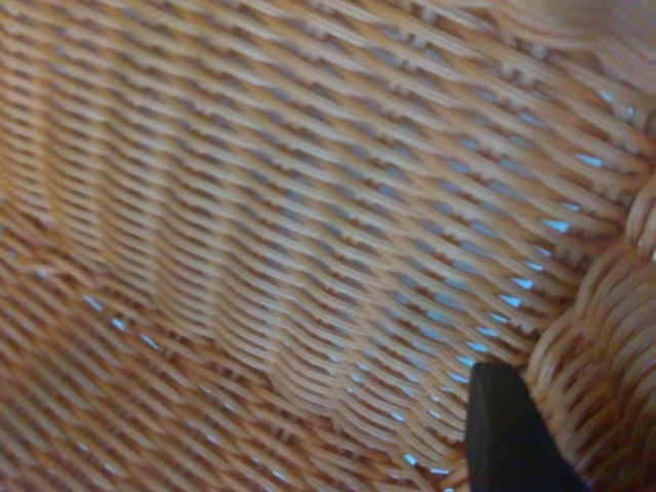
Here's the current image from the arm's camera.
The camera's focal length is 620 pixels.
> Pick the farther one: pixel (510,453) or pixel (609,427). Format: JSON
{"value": "pixel (609,427)"}
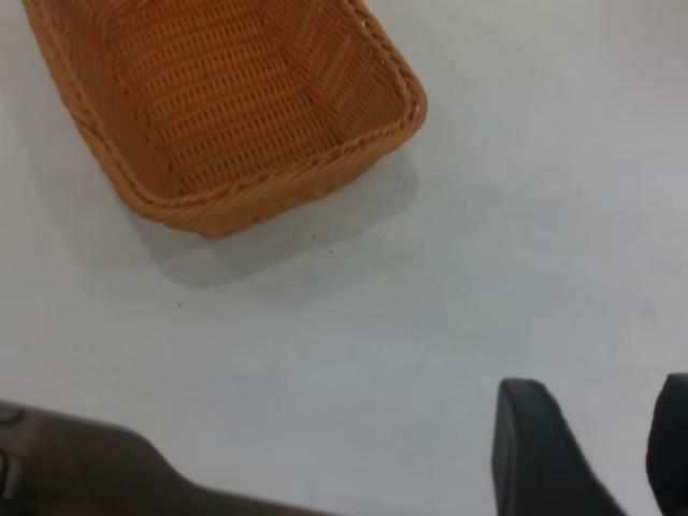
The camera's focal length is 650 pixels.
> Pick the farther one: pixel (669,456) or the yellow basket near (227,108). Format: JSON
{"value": "yellow basket near (227,108)"}
